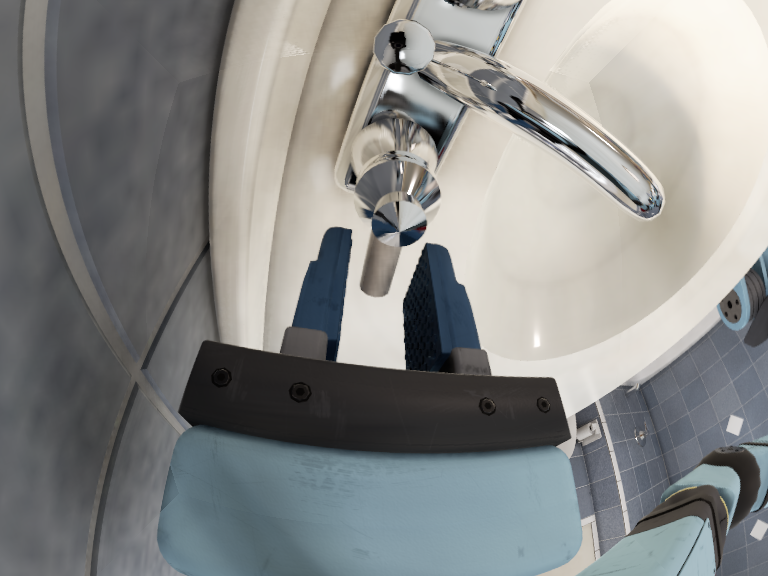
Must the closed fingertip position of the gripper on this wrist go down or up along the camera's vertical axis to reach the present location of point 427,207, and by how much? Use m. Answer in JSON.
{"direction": "up", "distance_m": 0.020}

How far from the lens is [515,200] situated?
286mm

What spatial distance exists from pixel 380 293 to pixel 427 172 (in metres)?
0.055

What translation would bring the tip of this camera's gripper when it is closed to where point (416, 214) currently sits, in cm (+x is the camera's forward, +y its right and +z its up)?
(-3.9, 1.2, 1.5)

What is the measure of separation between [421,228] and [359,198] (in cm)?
2.6

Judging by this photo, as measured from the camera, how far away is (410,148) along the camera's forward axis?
4.47 inches

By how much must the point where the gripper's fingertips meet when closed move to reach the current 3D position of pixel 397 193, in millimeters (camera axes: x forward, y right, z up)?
(-37, 6, 22)

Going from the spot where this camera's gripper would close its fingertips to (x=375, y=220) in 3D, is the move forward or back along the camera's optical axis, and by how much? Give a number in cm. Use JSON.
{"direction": "back", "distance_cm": 3.7}

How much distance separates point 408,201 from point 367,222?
25mm

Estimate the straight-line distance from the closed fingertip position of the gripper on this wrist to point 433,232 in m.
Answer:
0.076

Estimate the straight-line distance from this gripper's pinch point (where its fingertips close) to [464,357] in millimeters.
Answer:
62

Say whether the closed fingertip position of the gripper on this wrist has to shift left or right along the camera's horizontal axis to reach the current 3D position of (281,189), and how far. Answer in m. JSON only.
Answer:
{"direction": "left", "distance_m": 0.058}

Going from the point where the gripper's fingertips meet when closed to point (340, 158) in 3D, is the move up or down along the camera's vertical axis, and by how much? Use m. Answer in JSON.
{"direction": "up", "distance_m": 0.056}

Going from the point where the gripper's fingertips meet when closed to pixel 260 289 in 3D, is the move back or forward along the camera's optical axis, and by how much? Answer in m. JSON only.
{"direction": "forward", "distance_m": 0.056}

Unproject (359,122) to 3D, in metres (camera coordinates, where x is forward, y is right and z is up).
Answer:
(0.125, -0.011, 0.076)

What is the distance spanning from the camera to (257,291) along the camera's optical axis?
0.176 metres

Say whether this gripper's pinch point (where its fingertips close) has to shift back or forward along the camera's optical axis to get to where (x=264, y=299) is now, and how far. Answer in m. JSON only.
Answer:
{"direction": "forward", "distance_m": 0.087}

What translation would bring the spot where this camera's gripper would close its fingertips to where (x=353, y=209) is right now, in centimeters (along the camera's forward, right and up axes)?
(4.9, -1.7, 4.0)

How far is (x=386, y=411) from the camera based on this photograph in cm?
6.1

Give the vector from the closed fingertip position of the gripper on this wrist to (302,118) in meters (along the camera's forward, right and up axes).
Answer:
(0.003, -0.040, 0.078)
